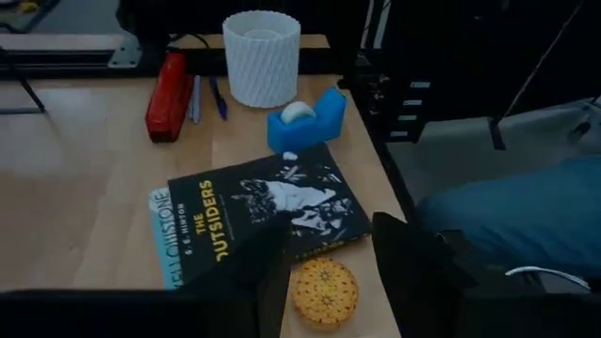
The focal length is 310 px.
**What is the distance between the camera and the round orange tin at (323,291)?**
27 centimetres

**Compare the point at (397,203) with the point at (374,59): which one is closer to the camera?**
The point at (397,203)

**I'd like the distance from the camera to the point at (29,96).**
50 centimetres

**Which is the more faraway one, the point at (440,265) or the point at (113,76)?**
The point at (113,76)

